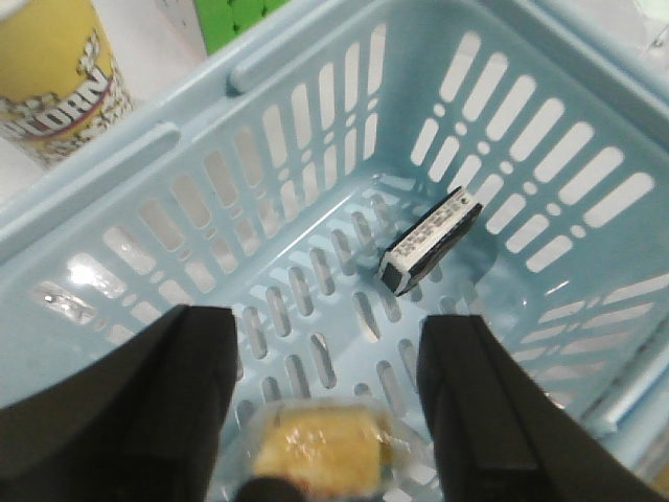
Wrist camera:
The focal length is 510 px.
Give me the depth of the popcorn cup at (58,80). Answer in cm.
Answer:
Approximately 30.5 cm.
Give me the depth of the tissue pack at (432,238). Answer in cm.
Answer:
Approximately 33.8 cm.
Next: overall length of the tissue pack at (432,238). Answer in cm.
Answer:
Approximately 8.4 cm.
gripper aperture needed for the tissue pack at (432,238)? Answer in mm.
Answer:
Approximately 30 mm.
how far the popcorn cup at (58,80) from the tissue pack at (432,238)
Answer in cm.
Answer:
Approximately 24.8 cm.
